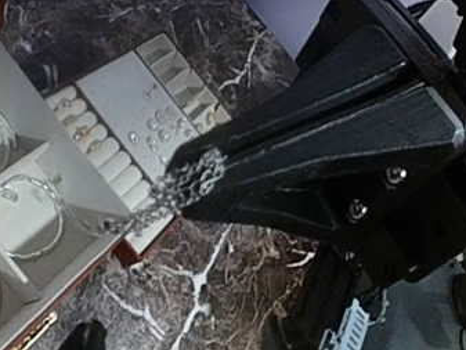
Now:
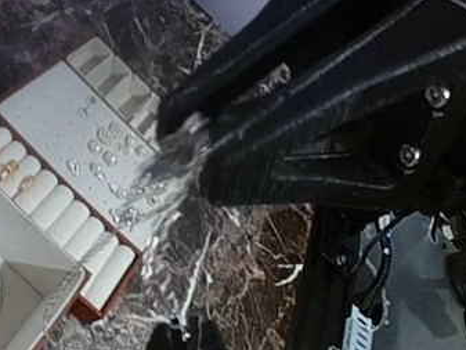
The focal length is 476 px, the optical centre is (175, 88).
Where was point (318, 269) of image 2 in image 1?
[328, 260]
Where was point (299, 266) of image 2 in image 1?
[311, 254]
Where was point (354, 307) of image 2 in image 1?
[355, 300]
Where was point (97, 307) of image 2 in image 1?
[137, 252]
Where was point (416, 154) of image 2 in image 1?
moved
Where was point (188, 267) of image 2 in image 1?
[215, 236]
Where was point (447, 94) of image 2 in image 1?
moved
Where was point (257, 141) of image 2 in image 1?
moved
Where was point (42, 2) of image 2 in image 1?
out of view
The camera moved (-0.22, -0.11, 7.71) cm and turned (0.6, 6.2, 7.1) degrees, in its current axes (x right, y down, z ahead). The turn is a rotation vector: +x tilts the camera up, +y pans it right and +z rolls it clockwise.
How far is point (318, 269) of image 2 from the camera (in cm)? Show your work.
Match in image 1: (328, 260)
Lens distortion: too large to triangulate
Depth by eye ≈ 47.4 cm
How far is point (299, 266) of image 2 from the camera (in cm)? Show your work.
Match in image 1: (311, 254)
Lens distortion: too large to triangulate
Depth by eye ≈ 45.9 cm
